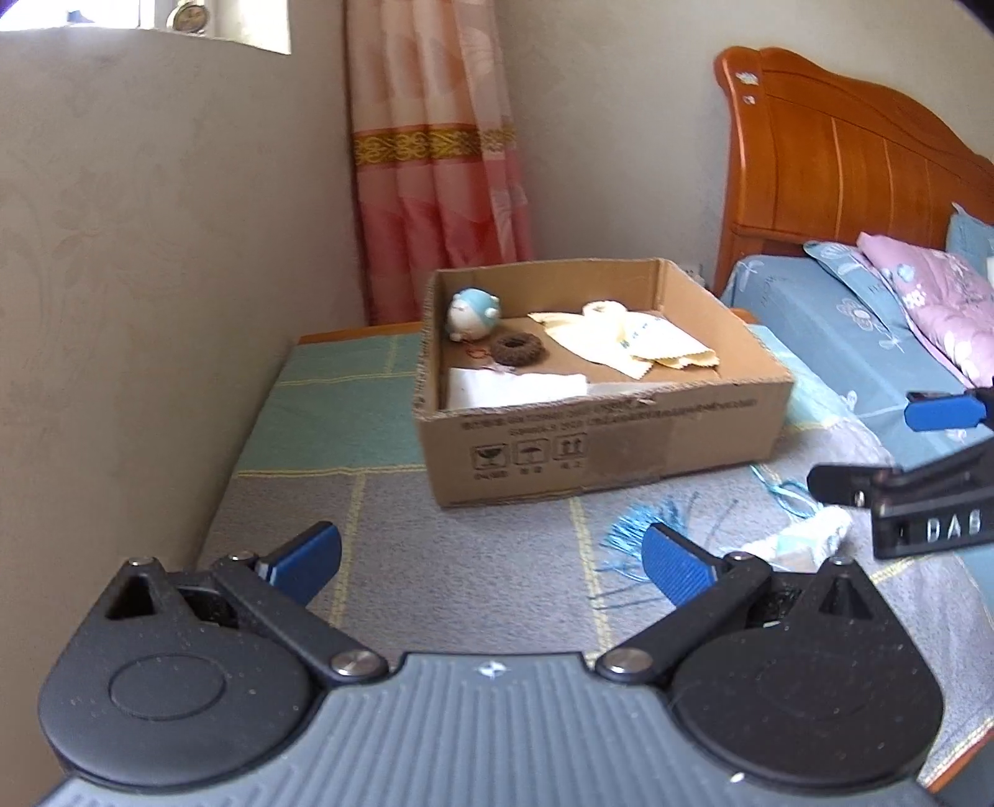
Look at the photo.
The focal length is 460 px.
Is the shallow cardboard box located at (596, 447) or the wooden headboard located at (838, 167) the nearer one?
shallow cardboard box
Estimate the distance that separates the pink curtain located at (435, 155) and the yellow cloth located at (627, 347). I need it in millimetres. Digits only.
565
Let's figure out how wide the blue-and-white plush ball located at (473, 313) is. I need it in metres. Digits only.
0.050
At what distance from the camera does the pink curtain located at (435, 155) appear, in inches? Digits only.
28.9
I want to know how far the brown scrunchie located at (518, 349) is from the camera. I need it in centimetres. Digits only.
40.2
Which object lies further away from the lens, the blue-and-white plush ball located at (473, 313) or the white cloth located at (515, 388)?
blue-and-white plush ball
